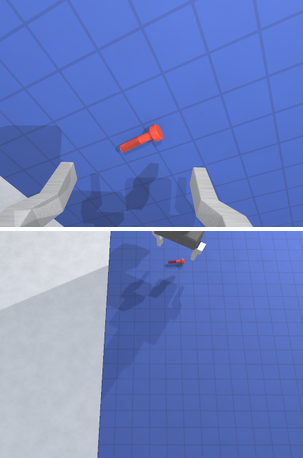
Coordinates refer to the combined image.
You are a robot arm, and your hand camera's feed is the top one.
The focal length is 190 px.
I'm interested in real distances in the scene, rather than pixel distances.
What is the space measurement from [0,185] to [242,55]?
2.023 m

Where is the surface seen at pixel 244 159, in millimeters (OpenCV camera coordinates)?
(98, 48, 197)

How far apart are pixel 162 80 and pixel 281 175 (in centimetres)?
17.5

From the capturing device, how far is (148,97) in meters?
0.163

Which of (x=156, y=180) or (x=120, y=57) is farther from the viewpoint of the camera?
(x=156, y=180)

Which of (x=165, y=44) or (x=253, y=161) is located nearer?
(x=165, y=44)

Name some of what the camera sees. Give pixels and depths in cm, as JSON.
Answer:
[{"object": "bolt", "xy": [143, 138], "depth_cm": 17.2}]

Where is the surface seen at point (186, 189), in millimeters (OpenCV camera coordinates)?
(41, 90, 223)

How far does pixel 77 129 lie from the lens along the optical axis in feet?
0.599

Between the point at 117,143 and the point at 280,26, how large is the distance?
0.546ft

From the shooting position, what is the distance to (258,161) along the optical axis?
0.198m

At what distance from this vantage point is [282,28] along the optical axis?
133 mm

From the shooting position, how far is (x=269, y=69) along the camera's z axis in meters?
0.148

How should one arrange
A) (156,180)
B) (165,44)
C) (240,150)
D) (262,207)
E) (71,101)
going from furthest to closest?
1. (262,207)
2. (156,180)
3. (240,150)
4. (71,101)
5. (165,44)

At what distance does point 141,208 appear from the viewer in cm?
24.5

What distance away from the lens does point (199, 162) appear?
200mm

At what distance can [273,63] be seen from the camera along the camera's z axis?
0.479ft

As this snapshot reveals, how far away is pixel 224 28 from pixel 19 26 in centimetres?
14.8
